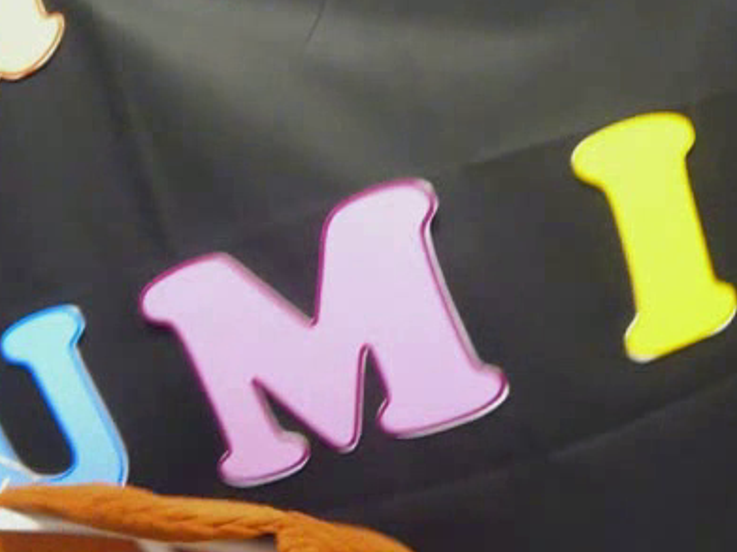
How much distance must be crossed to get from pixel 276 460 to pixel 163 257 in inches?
11.32

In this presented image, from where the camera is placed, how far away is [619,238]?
63.7 cm

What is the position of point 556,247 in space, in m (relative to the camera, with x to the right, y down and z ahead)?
(0.207, -0.035, 0.638)

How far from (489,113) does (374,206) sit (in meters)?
0.174

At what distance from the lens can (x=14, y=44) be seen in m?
0.640

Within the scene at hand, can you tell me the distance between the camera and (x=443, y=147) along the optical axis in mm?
636

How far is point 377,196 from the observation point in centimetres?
63.7

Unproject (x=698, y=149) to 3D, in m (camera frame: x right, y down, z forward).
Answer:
(0.395, -0.171, 0.630)

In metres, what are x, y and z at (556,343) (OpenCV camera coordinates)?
(0.209, 0.084, 0.640)

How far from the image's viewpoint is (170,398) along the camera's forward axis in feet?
2.115

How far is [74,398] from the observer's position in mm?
644

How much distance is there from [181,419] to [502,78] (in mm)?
567

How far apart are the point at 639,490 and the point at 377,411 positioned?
13.79 inches

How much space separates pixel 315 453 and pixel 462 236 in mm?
314

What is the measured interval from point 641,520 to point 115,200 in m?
0.778

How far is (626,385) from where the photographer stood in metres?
0.641

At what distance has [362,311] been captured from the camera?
25.15 inches

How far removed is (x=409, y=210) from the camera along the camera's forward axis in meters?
0.637
